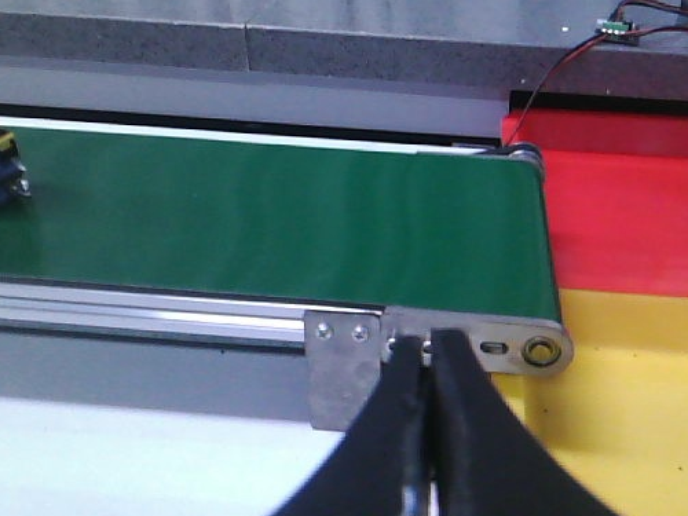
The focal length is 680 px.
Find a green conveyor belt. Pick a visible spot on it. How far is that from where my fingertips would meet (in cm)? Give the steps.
Where the fingertips would meet: at (440, 387), depth ≈ 11.7 cm
Green conveyor belt: at (347, 227), depth ≈ 34.5 cm
Forward = object depth - fingertip depth = 34.5 - 11.7 = 22.8 cm
Right of the fingertips ≈ -4.2 cm
Down from the fingertips ≈ -1.9 cm
Distance = √(forward² + right² + down²) = √(22.8² + (-4.2)² + (-1.9)²) = 23.3 cm
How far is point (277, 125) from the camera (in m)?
0.613
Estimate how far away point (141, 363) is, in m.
0.353
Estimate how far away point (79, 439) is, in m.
0.310
